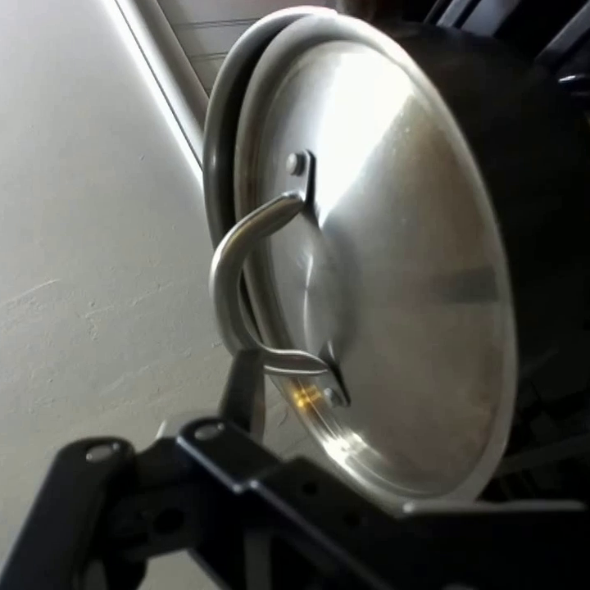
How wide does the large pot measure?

7.2 in

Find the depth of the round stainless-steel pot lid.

9.4 in

